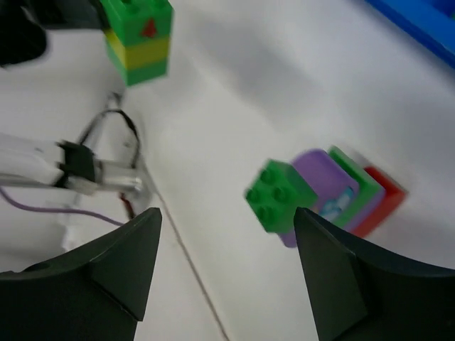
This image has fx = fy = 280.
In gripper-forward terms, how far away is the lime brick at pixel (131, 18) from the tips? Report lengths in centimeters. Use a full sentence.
Measured along the approach axis, the fingertips are short of the lime brick at pixel (131, 18) by 8.1cm.

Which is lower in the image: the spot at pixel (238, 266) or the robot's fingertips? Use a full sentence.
The spot at pixel (238, 266) is lower in the image.

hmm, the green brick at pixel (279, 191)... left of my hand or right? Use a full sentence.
To center on the green brick at pixel (279, 191), the arm must translate right.

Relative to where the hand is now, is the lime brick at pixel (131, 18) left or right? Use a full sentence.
From the hand's current position, the lime brick at pixel (131, 18) is to the left.

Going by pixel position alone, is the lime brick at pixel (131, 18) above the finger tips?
Yes.

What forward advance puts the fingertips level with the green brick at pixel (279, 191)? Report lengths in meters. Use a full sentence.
Only counting the approach direction, the green brick at pixel (279, 191) is forward of the fingertip plane by 0.015m.

